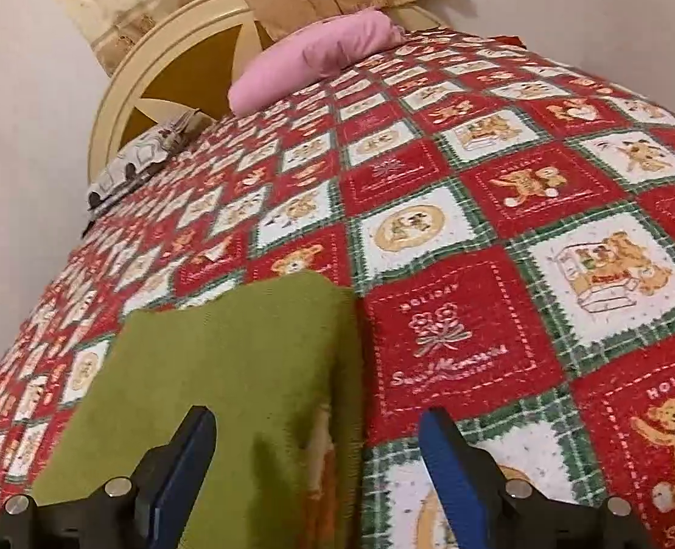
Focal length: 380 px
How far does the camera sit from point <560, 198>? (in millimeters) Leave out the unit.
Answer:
202
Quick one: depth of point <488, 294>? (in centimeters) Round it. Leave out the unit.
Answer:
18
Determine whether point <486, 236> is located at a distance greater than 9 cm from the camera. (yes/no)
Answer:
Yes
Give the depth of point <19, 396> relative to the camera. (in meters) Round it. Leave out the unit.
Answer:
0.42
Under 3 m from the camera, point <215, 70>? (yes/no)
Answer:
Yes
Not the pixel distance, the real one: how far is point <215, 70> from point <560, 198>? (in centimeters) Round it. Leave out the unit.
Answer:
158
